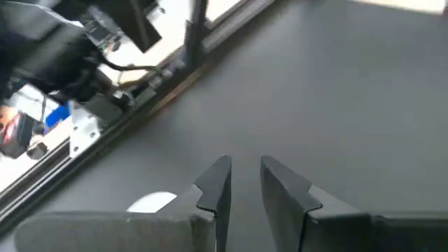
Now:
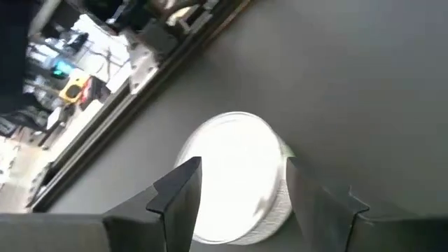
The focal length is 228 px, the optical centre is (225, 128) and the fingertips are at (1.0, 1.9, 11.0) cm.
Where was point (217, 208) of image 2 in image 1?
out of view
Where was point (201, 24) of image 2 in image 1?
[145, 100]
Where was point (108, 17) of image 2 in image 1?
[53, 89]
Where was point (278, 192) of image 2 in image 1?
out of view
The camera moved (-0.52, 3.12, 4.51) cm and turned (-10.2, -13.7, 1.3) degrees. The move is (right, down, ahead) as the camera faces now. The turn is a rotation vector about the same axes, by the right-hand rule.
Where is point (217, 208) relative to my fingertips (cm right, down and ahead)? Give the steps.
Same point in image 1: out of view, so can't triangulate
Depth by eye ≈ 13.2 cm
Right of the camera = (x − centre x) × depth ÷ focal length = (217 − 225) × 13.2 ÷ 228 = -0.5 cm
Down from the camera = (y − centre y) × depth ÷ focal length = (208 − 128) × 13.2 ÷ 228 = 4.6 cm
Offset = (right, down, depth) − fingertips = (-0.5, 4.6, 13.2) − (1.0, 1.9, 11.0) = (-1.5, 2.7, 2.2) cm
Between the fingers? no
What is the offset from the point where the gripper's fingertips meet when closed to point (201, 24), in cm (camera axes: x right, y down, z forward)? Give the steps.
Same point in image 1: (145, 100)
Lens distortion: small
With the camera's turn undone = (145, 100) rotated by (10.2, 13.7, -1.3) degrees = (200, 61)
Shift in y = 61 − 24 = 37 px
Pixels from centre = 61 − 128 = -67 px
Depth = (focal length × move down − pixels from centre × move ahead) ÷ shift = (228 × 3.12 − (-67) × 4.51) ÷ 37 = (711.36 − (-302.17)) ÷ 37 = 1013.53 ÷ 37 = 27.4 cm
Right of the camera = (x − centre x) × depth ÷ focal length = (201 − 225) × 27.4 ÷ 228 = -2.9 cm
Down from the camera = (y − centre y) × depth ÷ focal length = (24 − 128) × 27.4 ÷ 228 = -12.5 cm
Offset = (right, down, depth) − fingertips = (-2.9, -12.5, 27.4) − (1.0, 1.9, 11.0) = (-3.9, -14.4, 16.4) cm
Between the fingers? no
